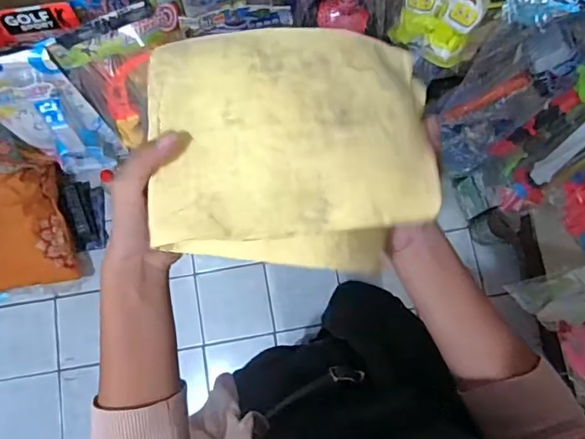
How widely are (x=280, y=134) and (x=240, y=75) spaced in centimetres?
5.1

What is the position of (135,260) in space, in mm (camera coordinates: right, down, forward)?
(-116, 30, 374)

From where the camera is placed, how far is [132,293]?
1.239 feet

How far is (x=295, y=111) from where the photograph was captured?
34.4 cm

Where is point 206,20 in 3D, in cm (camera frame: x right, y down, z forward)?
(-12.7, -29.5, 74.8)

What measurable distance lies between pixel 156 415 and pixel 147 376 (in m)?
0.030

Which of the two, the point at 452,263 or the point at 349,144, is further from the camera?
the point at 452,263

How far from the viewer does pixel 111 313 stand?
1.240ft

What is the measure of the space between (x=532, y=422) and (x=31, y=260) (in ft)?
4.292

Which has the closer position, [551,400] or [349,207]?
[349,207]

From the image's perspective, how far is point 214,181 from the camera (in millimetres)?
351

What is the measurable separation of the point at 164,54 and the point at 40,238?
44.32 inches

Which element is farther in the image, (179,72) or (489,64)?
(489,64)

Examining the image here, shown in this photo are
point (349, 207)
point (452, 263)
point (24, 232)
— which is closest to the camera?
point (349, 207)

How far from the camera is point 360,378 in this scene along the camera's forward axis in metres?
0.457

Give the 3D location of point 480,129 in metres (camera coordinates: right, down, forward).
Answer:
(0.445, -0.213, 1.194)

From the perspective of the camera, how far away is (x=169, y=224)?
345mm

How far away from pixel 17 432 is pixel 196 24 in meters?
1.208

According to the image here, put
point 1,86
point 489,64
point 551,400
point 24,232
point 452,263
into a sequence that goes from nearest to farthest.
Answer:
point 551,400 → point 452,263 → point 1,86 → point 489,64 → point 24,232

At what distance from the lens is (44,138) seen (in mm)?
936

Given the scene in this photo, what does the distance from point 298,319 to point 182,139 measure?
3.505 ft

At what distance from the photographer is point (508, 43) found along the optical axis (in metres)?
0.887

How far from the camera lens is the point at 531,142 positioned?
102.8 centimetres
